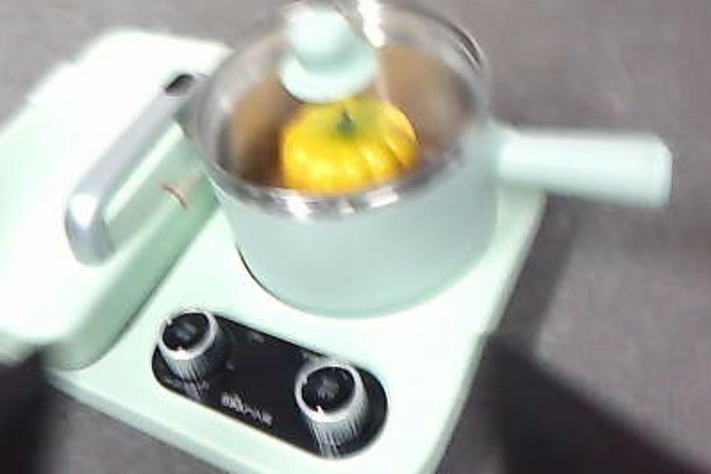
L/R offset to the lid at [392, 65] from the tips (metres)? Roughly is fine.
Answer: 0.07 to the right
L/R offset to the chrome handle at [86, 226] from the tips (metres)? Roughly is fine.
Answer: 0.10 to the left
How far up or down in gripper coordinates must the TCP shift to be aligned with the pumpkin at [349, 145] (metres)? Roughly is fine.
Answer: 0.08 down
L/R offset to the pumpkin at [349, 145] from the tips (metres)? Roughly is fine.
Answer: 0.05 to the right
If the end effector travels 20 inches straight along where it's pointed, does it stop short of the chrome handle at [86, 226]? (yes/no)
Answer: no
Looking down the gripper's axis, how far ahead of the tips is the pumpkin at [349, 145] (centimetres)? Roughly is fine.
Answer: 33
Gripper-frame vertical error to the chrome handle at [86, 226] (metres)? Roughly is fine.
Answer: 0.12 down
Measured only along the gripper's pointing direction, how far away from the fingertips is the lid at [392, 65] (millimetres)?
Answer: 350
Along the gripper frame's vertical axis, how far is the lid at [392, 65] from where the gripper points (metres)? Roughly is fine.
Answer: 0.04 down
